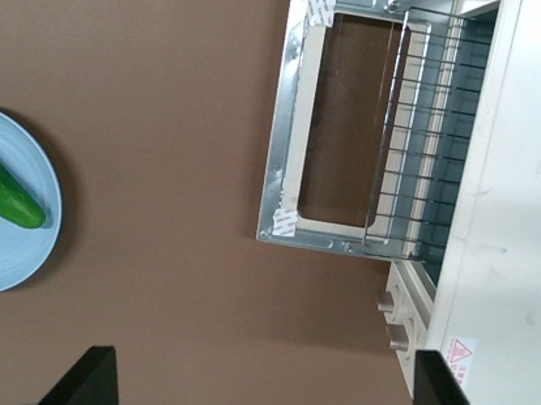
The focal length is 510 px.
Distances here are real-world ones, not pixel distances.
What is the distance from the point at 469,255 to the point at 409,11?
237mm

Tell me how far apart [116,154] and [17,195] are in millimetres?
113

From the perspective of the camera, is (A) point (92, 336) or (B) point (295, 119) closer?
(B) point (295, 119)

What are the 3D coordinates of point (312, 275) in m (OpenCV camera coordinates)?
(0.052, 0.087, 0.613)

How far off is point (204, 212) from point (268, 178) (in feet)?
0.32

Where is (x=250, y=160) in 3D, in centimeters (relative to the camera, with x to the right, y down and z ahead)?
(-2.3, -4.9, 58.0)

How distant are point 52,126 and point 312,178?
0.981 feet

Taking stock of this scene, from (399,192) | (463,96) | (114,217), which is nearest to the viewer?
(463,96)

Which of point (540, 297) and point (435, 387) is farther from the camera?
point (540, 297)

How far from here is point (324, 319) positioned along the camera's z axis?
2.055ft

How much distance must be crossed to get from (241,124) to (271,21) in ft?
0.39

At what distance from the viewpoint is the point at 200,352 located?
2.113 feet

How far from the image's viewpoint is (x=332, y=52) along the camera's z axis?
545 millimetres

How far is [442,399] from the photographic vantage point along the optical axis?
0.11 meters

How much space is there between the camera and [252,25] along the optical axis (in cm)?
54.1

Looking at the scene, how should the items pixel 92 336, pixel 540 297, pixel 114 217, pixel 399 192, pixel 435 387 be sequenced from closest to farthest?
pixel 435 387 < pixel 540 297 < pixel 399 192 < pixel 114 217 < pixel 92 336

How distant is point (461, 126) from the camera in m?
0.51

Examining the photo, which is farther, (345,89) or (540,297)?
(345,89)

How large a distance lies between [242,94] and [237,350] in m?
0.32

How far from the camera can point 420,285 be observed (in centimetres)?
48.2

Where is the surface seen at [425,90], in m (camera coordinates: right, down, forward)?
(0.161, -0.116, 0.508)

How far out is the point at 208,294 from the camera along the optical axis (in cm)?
62.4

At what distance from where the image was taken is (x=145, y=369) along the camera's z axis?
65.2cm
